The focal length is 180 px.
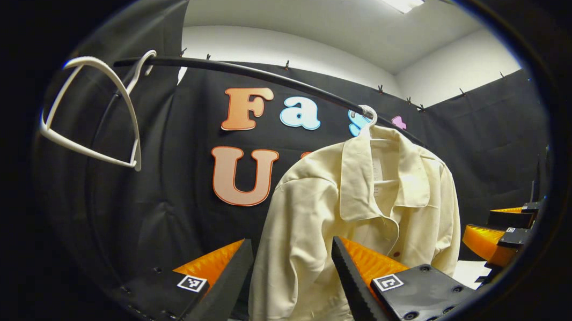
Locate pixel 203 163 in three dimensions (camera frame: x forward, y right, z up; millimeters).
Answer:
(788, -414, -14)

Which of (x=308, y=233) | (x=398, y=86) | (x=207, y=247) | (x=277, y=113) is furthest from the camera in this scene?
(x=398, y=86)

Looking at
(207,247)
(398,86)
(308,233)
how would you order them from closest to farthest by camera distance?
(308,233) → (207,247) → (398,86)

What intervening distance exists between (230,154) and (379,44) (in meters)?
2.28

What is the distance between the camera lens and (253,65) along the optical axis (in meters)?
1.01

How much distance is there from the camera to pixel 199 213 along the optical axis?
2.442 ft

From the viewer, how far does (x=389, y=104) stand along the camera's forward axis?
44.11 inches

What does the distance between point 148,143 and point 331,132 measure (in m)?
1.00

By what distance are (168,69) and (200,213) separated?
2.931ft

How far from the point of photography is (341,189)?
0.32m

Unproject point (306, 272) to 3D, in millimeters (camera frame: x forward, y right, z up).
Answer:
(242, 35, -225)

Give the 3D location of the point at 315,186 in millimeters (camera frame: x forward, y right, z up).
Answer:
(332, 58, -58)

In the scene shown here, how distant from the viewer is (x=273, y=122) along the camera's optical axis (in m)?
0.92

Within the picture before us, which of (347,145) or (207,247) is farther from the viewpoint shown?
(207,247)

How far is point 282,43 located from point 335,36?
28.30 inches

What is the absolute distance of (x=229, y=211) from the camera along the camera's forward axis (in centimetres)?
76.0

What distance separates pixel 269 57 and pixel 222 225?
1.54 m

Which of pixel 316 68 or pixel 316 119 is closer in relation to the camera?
pixel 316 119

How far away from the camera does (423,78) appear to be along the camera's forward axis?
57.53 inches

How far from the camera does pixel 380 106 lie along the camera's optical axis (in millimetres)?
1088

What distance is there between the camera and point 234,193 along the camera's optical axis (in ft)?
2.56

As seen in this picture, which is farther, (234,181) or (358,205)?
(234,181)

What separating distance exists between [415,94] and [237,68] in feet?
8.15
